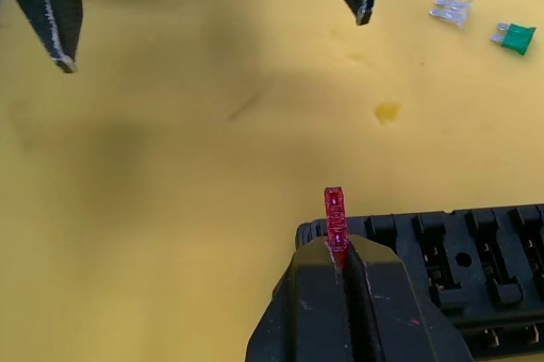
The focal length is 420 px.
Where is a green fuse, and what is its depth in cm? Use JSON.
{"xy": [516, 37], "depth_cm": 19.7}
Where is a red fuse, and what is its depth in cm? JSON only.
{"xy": [336, 224], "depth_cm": 10.3}
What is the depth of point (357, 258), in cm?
8.1
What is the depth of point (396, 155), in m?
0.169
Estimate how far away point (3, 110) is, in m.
0.169
